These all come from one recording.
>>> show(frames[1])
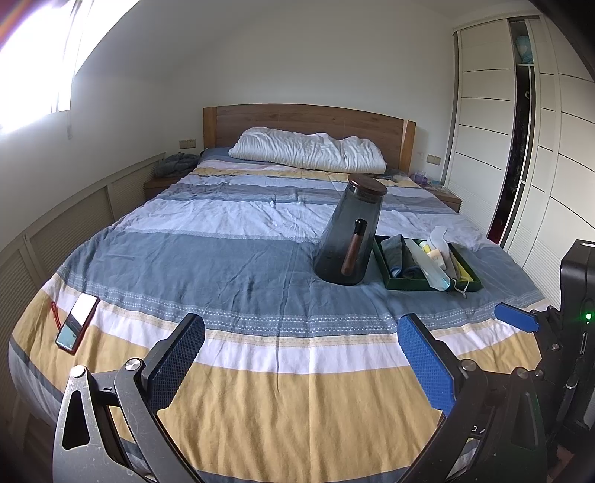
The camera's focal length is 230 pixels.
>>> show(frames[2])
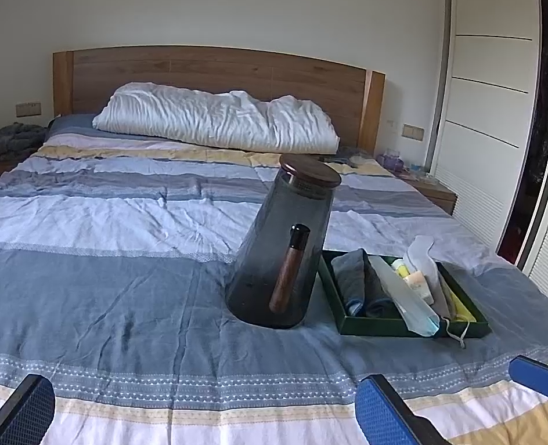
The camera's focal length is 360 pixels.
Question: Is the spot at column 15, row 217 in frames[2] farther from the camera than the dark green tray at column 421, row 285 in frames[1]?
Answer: Yes

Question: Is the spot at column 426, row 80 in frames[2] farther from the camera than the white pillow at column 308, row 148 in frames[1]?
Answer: Yes

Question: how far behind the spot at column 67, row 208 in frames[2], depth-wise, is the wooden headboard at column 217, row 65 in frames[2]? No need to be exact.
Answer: 92 centimetres

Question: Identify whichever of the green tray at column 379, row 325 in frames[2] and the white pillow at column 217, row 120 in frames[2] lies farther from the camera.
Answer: The white pillow

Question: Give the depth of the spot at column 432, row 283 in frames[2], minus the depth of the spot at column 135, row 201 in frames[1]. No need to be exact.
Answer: -78 centimetres

